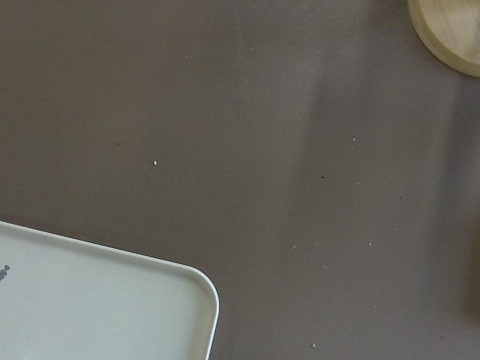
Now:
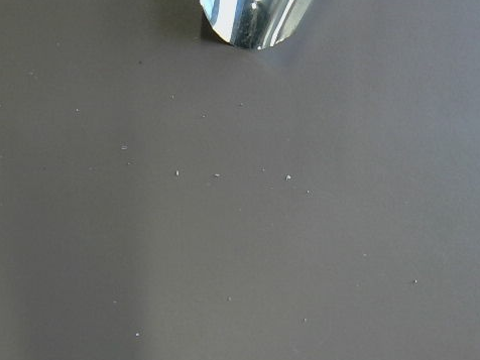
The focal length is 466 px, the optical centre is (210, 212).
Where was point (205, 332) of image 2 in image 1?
out of view
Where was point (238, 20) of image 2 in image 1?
out of view
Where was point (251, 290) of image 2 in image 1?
out of view
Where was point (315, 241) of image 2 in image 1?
out of view
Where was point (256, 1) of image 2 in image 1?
out of view
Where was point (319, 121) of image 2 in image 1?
out of view
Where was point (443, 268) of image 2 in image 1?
out of view
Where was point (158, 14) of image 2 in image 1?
[465, 301]
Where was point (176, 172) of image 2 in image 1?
out of view
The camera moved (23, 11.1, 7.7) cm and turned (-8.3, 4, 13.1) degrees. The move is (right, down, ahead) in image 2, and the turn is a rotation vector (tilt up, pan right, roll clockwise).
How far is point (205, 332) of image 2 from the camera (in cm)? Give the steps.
Match in image 1: out of view, so can't triangulate
Depth by eye ≈ 34.5 cm
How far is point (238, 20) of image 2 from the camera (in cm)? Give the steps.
Match in image 1: out of view, so can't triangulate
Depth by eye ≈ 32.0 cm
